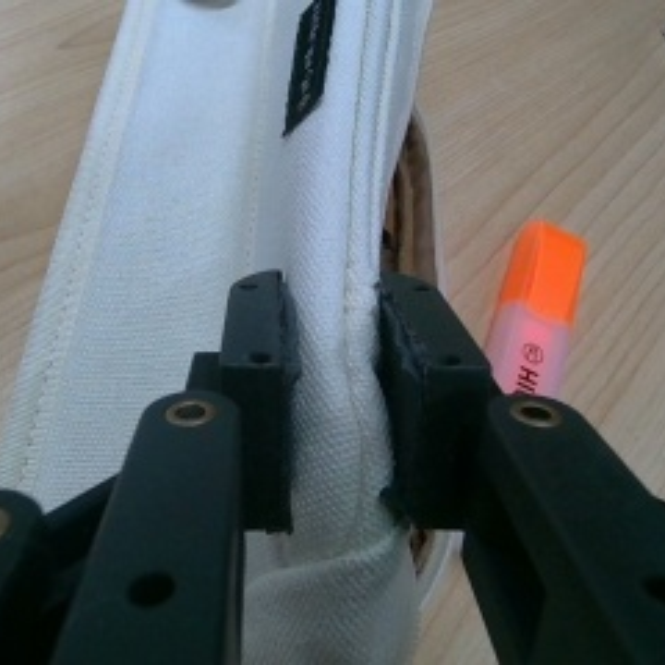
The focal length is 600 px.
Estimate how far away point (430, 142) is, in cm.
24.0
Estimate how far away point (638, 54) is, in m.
0.30
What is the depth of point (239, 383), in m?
0.08
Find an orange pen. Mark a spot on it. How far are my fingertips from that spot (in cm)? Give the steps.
Where the fingertips would meet: at (344, 343), depth ≈ 11.2 cm
Orange pen: at (533, 320), depth ≈ 19.3 cm
Forward = object depth - fingertip depth = 19.3 - 11.2 = 8.1 cm
Right of the fingertips ≈ 6.8 cm
Down from the fingertips ≈ -0.6 cm
Total distance = √(forward² + right² + down²) = √(8.1² + 6.8² + (-0.6)²) = 10.6 cm
